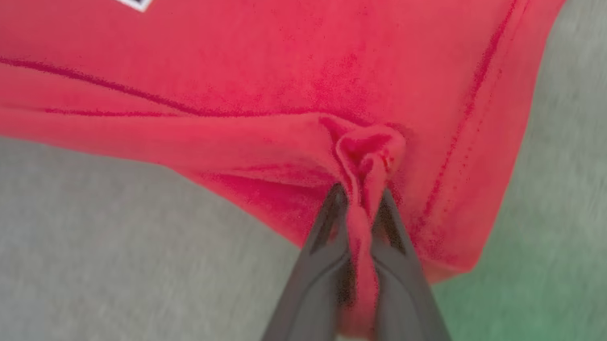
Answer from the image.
The camera is separated from the spot at pixel (132, 284) by 13.8 cm.
The depth of the spot at pixel (442, 228) is 11.2 cm.
Taking depth into account, the spot at pixel (442, 228) and the spot at pixel (442, 61) are 5.1 cm apart.
